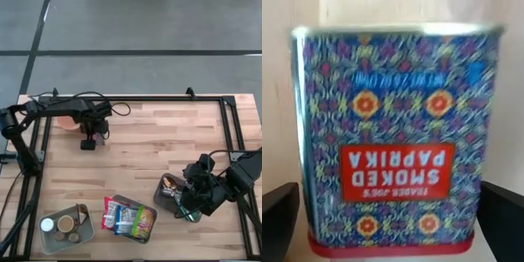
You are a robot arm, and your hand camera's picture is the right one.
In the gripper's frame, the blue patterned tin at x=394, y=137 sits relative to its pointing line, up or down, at 3.1 cm up.
